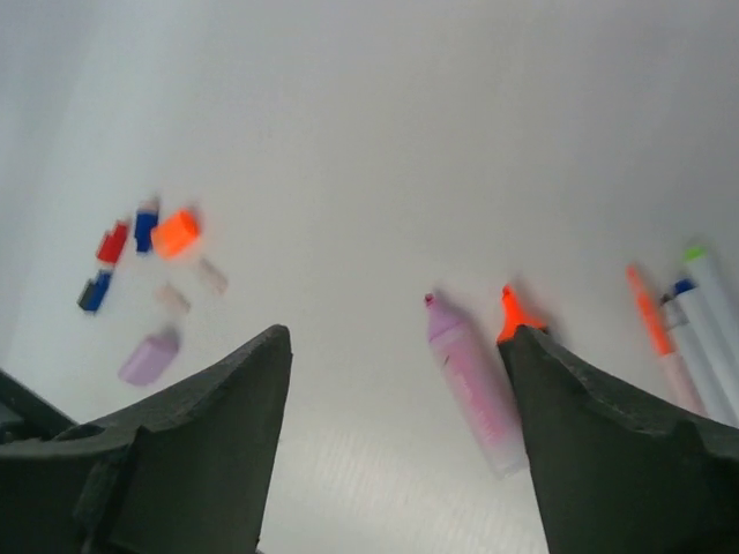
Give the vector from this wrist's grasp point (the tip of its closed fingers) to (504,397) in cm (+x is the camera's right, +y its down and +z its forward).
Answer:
(6.0, 4.6, 10.6)

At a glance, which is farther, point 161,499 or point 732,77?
point 732,77

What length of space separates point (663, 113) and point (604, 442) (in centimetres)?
20.2

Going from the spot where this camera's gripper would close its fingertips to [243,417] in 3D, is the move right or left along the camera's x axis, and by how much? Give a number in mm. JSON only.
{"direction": "left", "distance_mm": 42}

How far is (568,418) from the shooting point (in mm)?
123

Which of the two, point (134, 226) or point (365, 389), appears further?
point (134, 226)

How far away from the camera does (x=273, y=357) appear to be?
0.16m

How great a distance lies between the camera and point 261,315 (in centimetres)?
34.2

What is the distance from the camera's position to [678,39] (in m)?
0.24

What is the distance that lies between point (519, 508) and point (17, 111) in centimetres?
59.6

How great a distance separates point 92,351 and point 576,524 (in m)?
0.41

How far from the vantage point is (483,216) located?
10.82 inches

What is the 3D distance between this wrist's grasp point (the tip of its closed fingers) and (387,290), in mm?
149

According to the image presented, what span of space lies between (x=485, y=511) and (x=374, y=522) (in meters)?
0.07

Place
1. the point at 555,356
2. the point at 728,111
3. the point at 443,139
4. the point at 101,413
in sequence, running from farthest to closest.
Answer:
1. the point at 443,139
2. the point at 728,111
3. the point at 555,356
4. the point at 101,413

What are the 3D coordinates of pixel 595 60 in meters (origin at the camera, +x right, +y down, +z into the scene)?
(0.120, -0.116, 0.256)

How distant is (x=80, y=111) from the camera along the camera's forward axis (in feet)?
1.58

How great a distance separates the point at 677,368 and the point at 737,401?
2.6 centimetres

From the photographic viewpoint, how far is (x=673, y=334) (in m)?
0.22

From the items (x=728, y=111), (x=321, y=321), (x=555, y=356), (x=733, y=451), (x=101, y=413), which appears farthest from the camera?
(x=321, y=321)

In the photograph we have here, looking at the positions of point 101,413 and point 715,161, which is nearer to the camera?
point 101,413

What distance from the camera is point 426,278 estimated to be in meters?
0.29

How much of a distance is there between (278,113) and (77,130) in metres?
0.24

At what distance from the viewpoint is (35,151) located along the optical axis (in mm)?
509

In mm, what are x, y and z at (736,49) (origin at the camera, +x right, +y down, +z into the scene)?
(176, -109, 224)

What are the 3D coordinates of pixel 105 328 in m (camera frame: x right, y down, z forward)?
(-0.213, 0.042, 0.420)

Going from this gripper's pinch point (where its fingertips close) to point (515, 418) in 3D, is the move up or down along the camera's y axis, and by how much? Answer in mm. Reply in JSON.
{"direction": "down", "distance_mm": 56}
